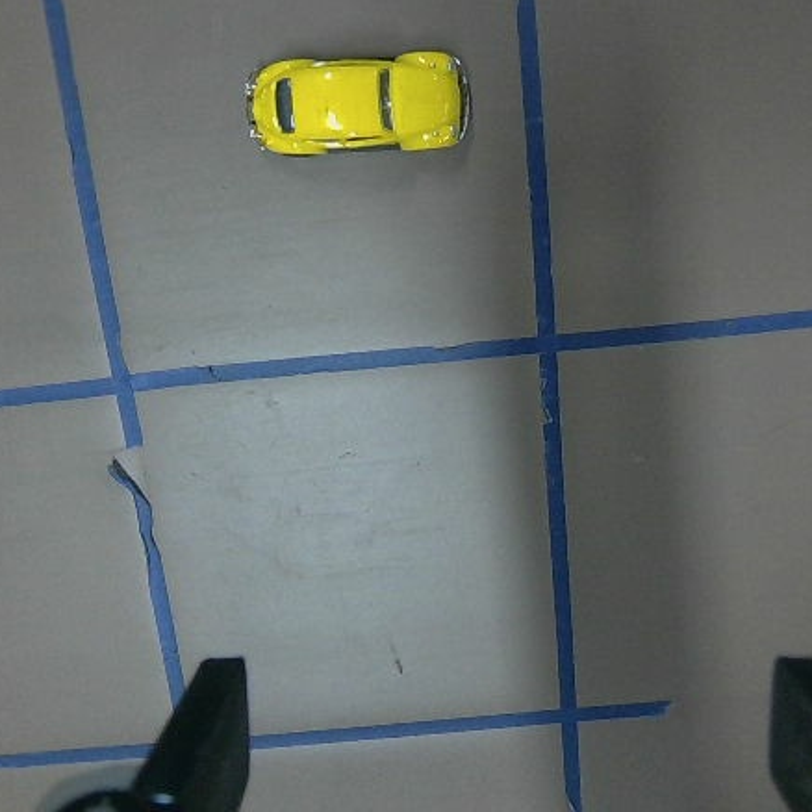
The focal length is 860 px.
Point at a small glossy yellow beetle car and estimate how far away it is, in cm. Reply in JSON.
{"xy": [310, 106], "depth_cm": 42.3}
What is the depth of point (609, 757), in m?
0.55
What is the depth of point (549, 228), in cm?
47.2
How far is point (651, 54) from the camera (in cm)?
45.1
